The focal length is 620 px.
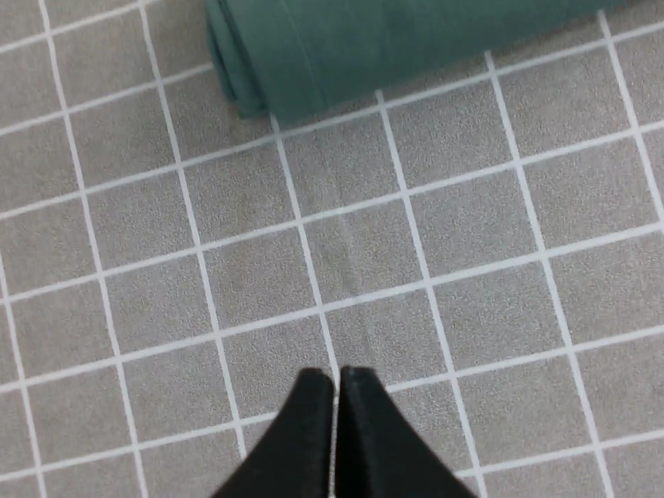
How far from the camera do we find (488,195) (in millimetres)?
264

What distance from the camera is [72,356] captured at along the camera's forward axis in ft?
0.94

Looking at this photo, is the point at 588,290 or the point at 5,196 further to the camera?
the point at 5,196

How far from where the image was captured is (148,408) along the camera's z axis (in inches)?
10.96

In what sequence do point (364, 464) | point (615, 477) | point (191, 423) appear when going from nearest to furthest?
point (364, 464) < point (615, 477) < point (191, 423)

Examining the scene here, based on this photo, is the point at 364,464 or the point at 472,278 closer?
the point at 364,464

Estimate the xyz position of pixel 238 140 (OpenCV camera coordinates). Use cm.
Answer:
(-4.2, -4.9, 28.0)

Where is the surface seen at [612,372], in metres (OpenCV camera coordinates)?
(0.112, 0.050, 0.253)

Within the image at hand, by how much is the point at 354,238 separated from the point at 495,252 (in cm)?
5.9

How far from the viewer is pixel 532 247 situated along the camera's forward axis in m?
0.26

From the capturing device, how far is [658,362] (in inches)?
9.87

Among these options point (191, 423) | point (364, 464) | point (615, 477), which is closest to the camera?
point (364, 464)

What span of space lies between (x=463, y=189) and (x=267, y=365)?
0.372ft

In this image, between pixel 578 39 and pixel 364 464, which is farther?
pixel 578 39

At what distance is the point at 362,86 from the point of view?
0.823ft

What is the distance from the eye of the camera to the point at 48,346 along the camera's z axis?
0.29 m

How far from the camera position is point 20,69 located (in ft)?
0.98

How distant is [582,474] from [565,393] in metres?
0.03

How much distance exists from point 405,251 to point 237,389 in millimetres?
95

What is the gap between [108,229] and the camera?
0.29 metres

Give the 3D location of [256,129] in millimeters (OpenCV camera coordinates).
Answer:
(-34, -53, 279)
